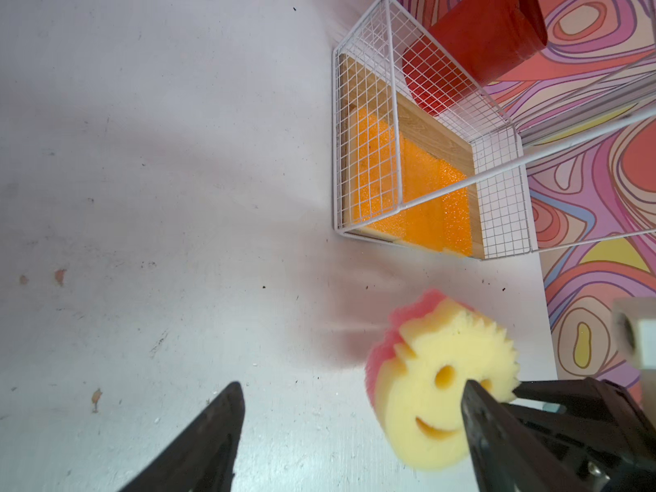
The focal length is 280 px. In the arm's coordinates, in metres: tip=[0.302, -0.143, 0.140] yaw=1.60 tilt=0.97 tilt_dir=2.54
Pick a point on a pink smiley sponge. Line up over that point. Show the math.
Pink smiley sponge: pixel (444, 345)
Spot straight below the gripper: (224, 362)
Offset right in the picture ≈ 0.085 m
Offset up in the picture ≈ 0.011 m
Picture right, in the arm's axes = (cos(yaw), sin(yaw)) = (cos(1.60), sin(1.60)) = (-0.029, 1.000)
Picture up, in the arm's axes = (-sin(yaw), cos(yaw)) = (-1.000, -0.029)
Move = offset right × picture right + offset up × picture up = 0.085 × (-0.029, 1.000) + 0.011 × (-1.000, -0.029) = (-0.013, 0.085) m
New position = tip + move = (0.302, -0.143) + (-0.013, 0.085) = (0.289, -0.058) m
Length of the move = √((-0.013)² + 0.085²) = 0.086 m
Lined up before moving (within 0.02 m)? 0.086 ≥ 0.02, so no
